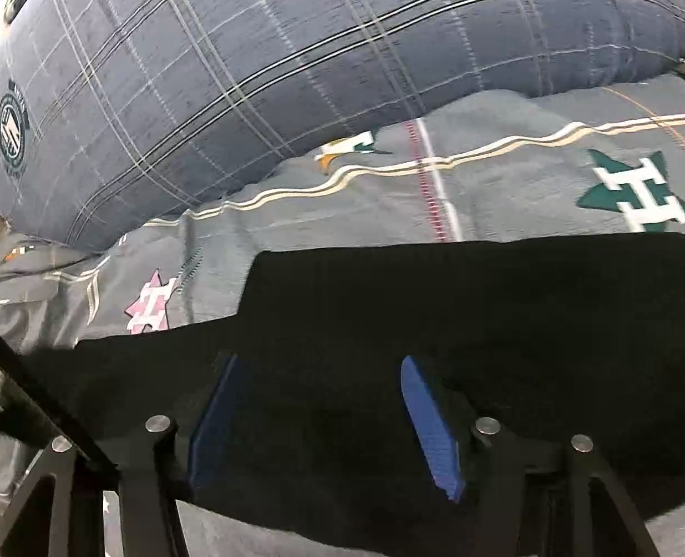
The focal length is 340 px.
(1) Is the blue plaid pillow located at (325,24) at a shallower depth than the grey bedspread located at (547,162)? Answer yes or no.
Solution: No.
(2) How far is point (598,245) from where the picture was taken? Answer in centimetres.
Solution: 15.0 cm.
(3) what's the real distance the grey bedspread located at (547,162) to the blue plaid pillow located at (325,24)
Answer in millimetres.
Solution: 231 mm.
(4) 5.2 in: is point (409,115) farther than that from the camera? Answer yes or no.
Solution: Yes.
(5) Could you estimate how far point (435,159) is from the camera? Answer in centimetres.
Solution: 25.8 cm.
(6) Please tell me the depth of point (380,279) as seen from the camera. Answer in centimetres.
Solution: 19.7 cm.
